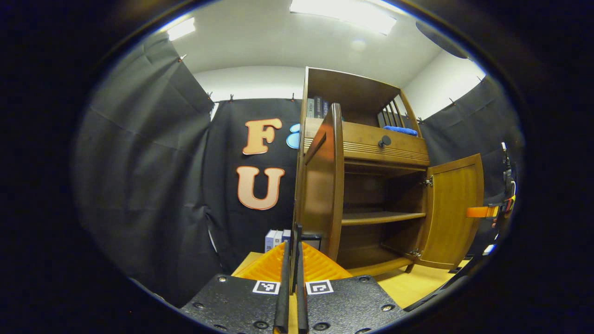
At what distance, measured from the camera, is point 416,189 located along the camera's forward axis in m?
0.54

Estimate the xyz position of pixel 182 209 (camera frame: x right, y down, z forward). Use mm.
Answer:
(-671, 272, 663)

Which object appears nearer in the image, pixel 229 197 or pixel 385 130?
pixel 385 130

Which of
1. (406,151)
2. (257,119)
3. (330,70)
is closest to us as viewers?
(406,151)

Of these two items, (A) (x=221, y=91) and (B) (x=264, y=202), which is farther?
(A) (x=221, y=91)

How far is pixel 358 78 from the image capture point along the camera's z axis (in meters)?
0.65

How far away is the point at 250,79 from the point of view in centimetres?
156.0

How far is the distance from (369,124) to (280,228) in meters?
1.05

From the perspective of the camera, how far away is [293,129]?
1047mm

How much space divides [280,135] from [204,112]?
674 mm

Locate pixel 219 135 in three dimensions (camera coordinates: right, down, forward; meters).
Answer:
(-0.587, -0.298, 1.016)

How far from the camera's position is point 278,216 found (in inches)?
36.74

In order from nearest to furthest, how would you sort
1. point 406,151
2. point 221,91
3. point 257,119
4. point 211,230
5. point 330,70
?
point 406,151 < point 330,70 < point 211,230 < point 257,119 < point 221,91

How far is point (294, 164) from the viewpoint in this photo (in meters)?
0.98

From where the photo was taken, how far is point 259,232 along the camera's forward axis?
923 millimetres

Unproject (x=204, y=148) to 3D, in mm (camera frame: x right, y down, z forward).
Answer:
(-662, -169, 923)

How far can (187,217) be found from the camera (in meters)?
0.68

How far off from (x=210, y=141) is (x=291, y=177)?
682 mm

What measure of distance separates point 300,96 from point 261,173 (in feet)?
2.81

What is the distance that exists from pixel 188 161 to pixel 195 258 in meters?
0.70

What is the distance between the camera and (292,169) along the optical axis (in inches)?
38.55

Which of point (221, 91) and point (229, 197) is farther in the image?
point (221, 91)

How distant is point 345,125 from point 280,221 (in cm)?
77.3
